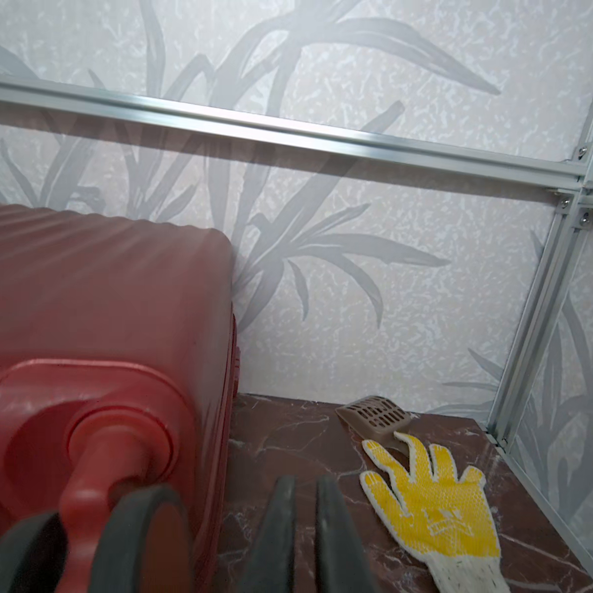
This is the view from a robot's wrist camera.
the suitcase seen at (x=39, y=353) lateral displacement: left: 11.3 cm
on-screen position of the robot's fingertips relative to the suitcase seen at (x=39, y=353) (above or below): below
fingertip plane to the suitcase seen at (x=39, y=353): 5.4 cm
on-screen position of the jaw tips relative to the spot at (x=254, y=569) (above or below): above
